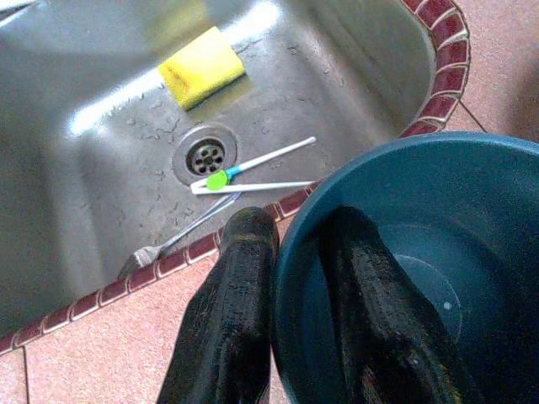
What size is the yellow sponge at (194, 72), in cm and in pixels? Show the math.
Actual size ≈ 9.0 cm
Endpoints: (170, 89), (231, 48)
Size in the image = √((231 - 170)² + (89 - 48)²) = 73 px
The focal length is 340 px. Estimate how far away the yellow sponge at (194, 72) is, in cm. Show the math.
Distance from the camera = focal length · actual size / size in the image = 340 · 9.0 / 73 = 41.9 cm
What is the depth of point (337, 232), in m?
0.084
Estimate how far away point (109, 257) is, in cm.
37.7
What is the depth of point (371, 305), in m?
0.062
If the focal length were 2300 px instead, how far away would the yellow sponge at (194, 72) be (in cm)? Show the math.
Distance from the camera = focal length · actual size / size in the image = 2300 · 9.0 / 73 = 283.6 cm
